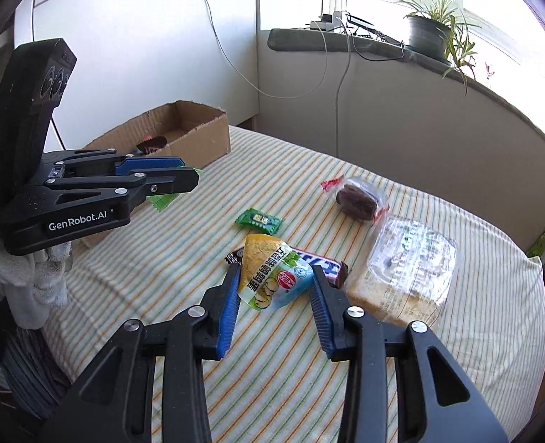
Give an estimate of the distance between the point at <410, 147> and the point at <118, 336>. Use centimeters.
66.0 cm
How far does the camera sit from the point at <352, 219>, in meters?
0.228 m
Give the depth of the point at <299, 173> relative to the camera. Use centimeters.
27.8 cm
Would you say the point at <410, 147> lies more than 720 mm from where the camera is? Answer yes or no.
no
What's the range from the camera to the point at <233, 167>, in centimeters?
28.9 cm
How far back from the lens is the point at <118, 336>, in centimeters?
5.6 cm
